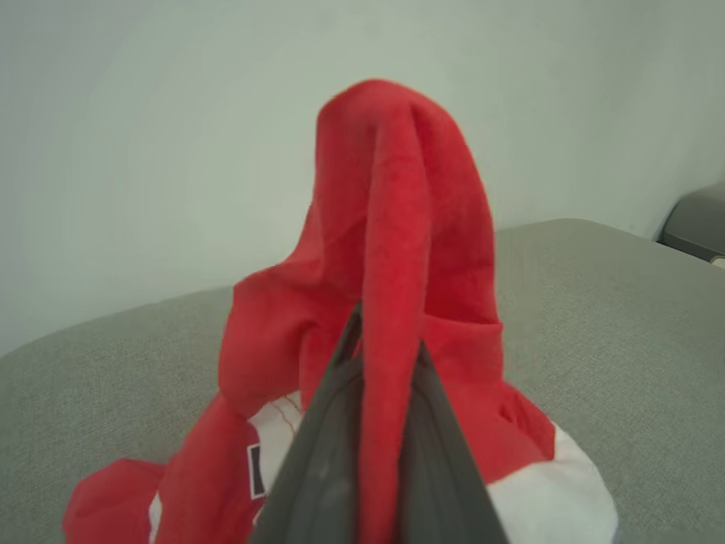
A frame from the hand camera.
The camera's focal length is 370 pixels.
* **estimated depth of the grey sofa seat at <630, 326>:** 36.5 centimetres
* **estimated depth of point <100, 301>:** 42.5 centimetres
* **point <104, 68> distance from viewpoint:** 33.9 centimetres
